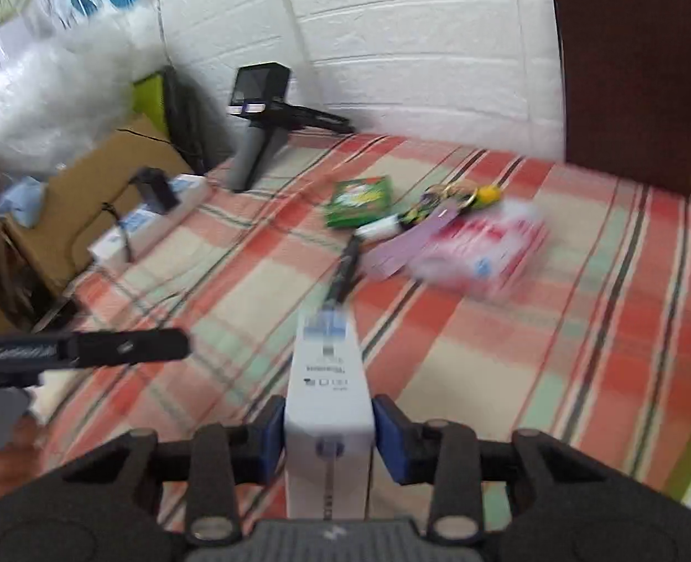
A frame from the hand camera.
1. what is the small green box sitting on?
it's sitting on the checked cloth.
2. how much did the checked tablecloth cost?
i can't tell the tablecloth's price from a photo.
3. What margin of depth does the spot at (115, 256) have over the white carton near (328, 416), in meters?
Relative to the camera, the spot at (115, 256) is deeper than the white carton near (328, 416) by 0.368 m.
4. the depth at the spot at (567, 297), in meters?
The spot at (567, 297) sits 0.274 m from the camera.
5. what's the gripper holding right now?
a narrow white box
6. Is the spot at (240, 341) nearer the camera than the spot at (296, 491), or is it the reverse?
Of the spot at (240, 341) and the spot at (296, 491), the camera is closer to the spot at (296, 491).
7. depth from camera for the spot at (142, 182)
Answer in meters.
The camera depth at the spot at (142, 182) is 0.461 m.
